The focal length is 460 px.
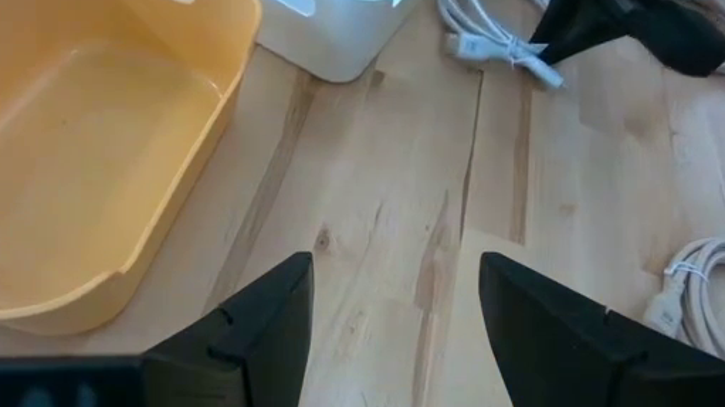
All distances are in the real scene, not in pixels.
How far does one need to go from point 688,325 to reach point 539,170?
5.43 inches

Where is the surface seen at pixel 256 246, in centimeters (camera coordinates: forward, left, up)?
(26.4, 6.1, -2.4)

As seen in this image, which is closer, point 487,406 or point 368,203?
point 487,406

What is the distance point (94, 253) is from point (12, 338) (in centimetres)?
5.1

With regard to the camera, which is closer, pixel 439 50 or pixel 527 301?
pixel 527 301

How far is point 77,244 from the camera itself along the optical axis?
239mm

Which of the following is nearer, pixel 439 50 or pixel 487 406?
pixel 487 406

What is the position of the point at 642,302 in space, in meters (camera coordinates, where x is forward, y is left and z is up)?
(0.305, -0.185, -0.066)

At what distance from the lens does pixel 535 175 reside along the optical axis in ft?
1.13

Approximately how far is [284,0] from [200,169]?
0.411ft

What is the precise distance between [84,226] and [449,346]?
0.690 ft

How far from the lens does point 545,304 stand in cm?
7.7

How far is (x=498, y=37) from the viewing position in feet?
1.27

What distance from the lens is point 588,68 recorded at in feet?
1.41

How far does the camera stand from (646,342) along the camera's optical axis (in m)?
0.06

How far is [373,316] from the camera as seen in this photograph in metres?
0.26

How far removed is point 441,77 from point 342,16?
12.2cm

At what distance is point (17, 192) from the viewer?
0.804 ft

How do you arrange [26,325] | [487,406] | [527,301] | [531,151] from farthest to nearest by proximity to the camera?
[531,151]
[487,406]
[26,325]
[527,301]

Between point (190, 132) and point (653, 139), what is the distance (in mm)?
378

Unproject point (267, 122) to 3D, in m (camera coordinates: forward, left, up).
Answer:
(0.311, 0.065, 0.055)

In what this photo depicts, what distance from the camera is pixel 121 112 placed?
0.28m

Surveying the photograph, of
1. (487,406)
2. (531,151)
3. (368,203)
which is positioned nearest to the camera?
(487,406)
